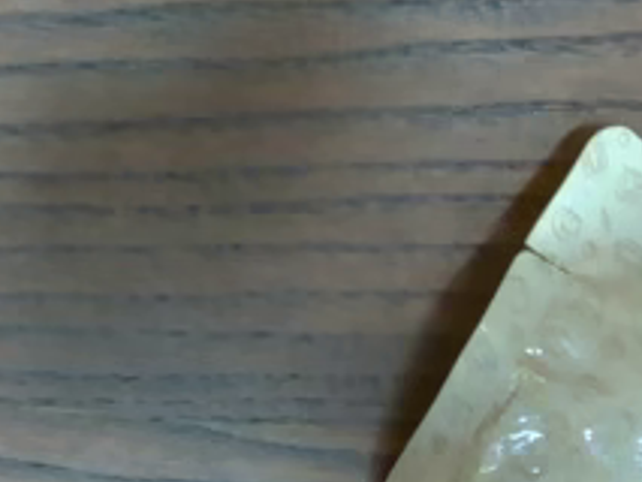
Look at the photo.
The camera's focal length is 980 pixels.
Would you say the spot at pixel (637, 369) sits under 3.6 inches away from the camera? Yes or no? no
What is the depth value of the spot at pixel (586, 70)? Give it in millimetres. That's 174 millimetres.
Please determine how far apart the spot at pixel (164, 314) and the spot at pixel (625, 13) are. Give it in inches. Looks like 3.9 inches.
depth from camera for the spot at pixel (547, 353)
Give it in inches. It's about 6.4 inches away.
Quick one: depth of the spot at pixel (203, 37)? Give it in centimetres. The camera is 17.0 centimetres from the spot at pixel (203, 37).
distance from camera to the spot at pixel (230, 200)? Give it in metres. Roughly 0.178 metres from the viewpoint.
